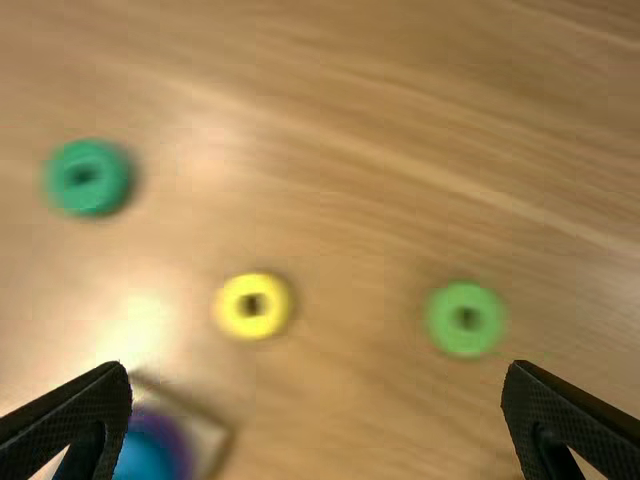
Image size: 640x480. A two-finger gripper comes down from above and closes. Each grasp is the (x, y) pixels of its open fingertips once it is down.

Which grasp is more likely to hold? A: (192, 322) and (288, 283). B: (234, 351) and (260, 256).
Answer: B

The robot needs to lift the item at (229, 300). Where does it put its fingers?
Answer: [[252, 261], [254, 353]]

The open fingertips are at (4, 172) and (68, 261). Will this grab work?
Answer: No

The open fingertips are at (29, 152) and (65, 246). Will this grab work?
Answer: No

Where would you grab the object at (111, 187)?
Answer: [[63, 224], [122, 138]]

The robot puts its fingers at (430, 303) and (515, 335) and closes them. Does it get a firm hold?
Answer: No

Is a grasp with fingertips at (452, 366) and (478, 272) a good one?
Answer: Yes

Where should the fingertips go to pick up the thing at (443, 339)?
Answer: [[466, 368], [468, 269]]

